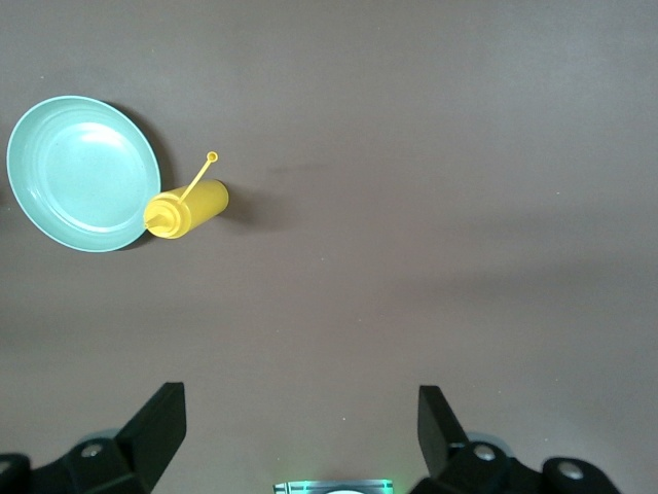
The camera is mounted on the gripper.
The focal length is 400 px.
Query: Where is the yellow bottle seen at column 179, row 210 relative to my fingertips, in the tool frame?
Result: Left by 13.8 centimeters / up by 7.1 centimeters / forward by 24.1 centimeters.
